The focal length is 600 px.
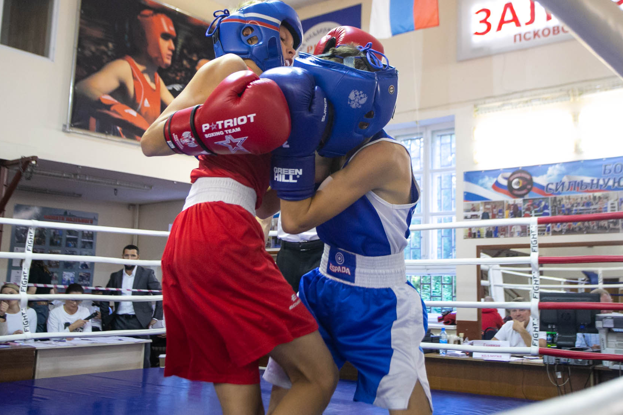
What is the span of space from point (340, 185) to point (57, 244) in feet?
28.0

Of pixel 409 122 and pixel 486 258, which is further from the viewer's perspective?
pixel 409 122

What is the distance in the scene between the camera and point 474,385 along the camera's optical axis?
295 cm

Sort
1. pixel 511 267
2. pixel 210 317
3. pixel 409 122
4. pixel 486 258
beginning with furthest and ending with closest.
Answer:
pixel 409 122
pixel 511 267
pixel 486 258
pixel 210 317

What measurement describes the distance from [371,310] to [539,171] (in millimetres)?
5048

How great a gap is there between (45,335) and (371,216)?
203 centimetres

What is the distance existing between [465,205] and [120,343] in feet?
13.2

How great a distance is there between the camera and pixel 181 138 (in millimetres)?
1210

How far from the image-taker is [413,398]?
4.10 ft

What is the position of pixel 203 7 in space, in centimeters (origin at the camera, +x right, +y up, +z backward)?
(-150, 280, -845)

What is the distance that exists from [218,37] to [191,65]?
6951 mm

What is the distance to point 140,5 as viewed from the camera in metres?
7.60

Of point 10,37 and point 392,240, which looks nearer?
point 392,240

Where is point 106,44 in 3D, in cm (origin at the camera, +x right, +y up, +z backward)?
(-243, 195, -726)

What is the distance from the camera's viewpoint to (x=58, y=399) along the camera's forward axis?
2.46 metres

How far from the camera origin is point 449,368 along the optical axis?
3.04m

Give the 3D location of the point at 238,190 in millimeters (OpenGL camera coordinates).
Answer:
(-159, 38, -1337)

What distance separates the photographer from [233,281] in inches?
47.7

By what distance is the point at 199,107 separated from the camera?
119 centimetres

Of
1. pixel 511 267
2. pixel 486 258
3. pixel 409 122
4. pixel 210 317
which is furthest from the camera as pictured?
pixel 409 122

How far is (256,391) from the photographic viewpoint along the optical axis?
1.25 m

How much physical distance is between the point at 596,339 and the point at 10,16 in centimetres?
651

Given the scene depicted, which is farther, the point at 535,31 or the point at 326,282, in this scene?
the point at 535,31
